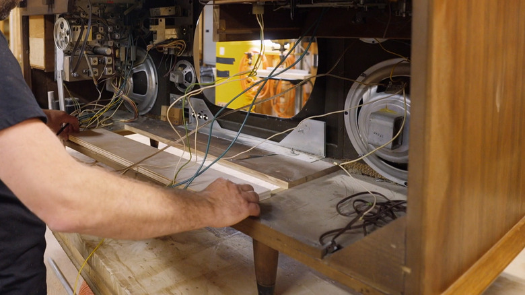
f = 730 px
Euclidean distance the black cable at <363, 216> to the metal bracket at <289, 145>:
0.58m
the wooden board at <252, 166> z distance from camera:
1.91m
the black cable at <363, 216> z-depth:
1.56m
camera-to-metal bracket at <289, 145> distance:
2.11m
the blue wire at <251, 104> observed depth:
1.92m
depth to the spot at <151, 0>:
2.52m
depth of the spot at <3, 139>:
1.35m
